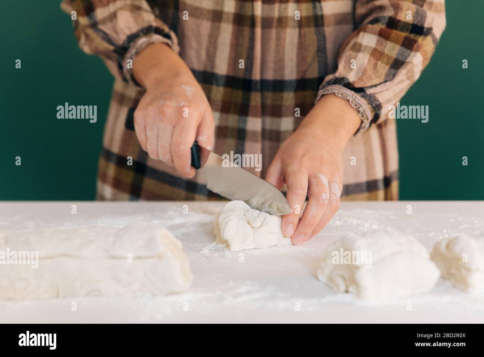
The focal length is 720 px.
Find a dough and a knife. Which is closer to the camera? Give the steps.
Dough: at (378, 266), depth: about 71.4 cm
Knife: at (232, 179), depth: about 87.3 cm
Compare the depths: 71.4 < 87.3
Answer: dough
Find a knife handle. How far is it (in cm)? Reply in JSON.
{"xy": [193, 149], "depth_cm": 88.4}
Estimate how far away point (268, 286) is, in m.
0.744
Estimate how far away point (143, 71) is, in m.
0.982
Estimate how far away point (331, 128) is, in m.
0.925
